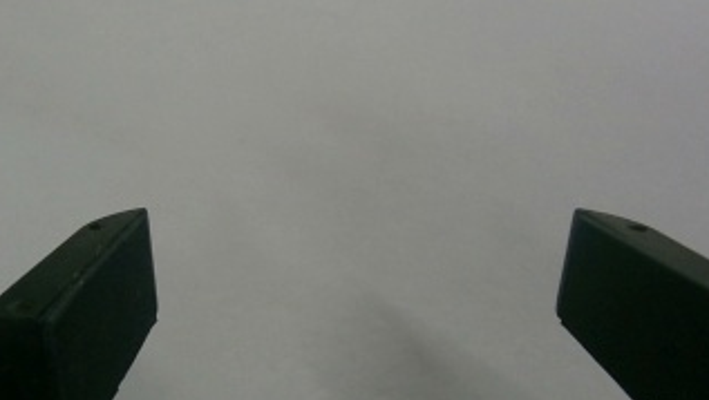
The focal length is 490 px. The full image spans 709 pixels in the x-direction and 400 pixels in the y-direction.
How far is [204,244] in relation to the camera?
0.155 meters

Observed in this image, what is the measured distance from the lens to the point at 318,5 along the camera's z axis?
0.726ft

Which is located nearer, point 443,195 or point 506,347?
point 506,347

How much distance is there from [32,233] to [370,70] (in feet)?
0.456

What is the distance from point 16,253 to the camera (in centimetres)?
15.2

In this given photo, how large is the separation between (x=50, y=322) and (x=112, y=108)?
0.151m

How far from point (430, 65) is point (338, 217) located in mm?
79

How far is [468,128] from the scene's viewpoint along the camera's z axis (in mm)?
182

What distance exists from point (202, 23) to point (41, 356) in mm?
189

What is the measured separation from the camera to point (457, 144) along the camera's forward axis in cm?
17.8

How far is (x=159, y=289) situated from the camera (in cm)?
14.6

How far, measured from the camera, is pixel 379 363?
0.135 m

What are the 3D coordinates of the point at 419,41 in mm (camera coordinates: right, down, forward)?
(26, -66, 208)

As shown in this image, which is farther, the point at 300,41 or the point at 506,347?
the point at 300,41

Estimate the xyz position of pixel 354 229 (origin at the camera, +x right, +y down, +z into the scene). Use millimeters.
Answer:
(0, 10, 159)

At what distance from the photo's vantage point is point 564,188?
0.168 metres

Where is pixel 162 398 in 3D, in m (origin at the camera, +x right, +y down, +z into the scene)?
(-0.053, 0.055, 0.129)

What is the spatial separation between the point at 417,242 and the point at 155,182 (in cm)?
9.4

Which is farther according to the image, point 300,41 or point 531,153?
point 300,41

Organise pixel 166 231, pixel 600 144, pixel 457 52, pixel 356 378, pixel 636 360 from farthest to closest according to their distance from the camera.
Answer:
pixel 457 52, pixel 600 144, pixel 166 231, pixel 356 378, pixel 636 360

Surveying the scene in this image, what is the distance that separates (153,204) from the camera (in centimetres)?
16.3

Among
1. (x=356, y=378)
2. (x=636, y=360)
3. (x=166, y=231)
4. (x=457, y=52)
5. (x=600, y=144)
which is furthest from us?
(x=457, y=52)

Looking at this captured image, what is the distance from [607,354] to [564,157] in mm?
101
